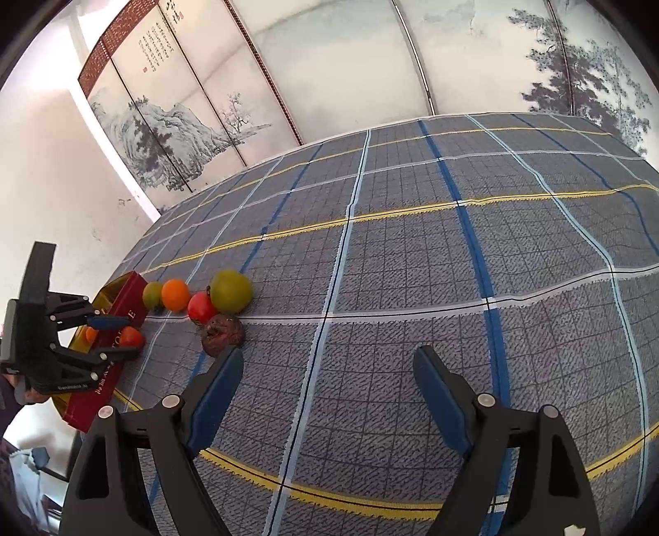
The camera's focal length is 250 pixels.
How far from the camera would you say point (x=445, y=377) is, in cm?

about 8.1 cm

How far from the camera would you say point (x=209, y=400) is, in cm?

about 7.3 cm

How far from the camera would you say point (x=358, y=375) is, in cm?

about 13.0 cm

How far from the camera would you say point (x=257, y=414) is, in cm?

about 13.3 cm

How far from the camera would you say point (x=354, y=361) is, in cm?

about 13.7 cm

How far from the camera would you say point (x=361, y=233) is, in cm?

about 21.6 cm

